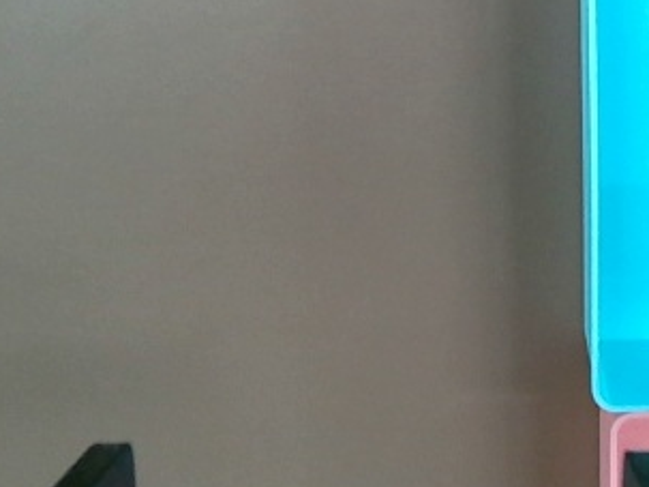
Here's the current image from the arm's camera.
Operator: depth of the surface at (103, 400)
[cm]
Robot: The camera is 65.3 cm from the surface at (103, 400).
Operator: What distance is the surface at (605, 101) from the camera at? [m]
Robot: 0.544 m, roughly.
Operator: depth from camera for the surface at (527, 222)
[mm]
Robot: Looks like 571 mm.
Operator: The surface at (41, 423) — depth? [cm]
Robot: About 66.5 cm.
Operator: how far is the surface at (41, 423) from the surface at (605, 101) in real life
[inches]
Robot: I'd say 18.7 in.
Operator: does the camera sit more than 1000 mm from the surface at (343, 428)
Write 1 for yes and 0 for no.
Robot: 0
